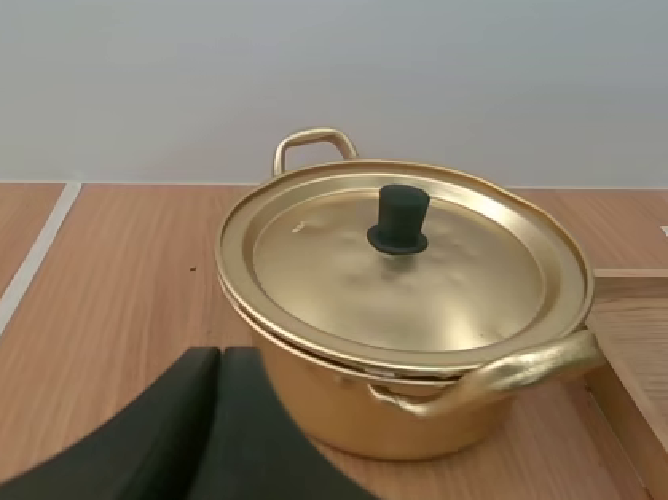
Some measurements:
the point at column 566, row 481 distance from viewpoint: 28 cm.
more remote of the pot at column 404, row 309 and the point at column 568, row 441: The point at column 568, row 441.
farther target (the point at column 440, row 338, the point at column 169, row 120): The point at column 169, row 120.
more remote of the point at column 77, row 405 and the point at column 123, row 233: The point at column 123, row 233.
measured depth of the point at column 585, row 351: 21 cm.
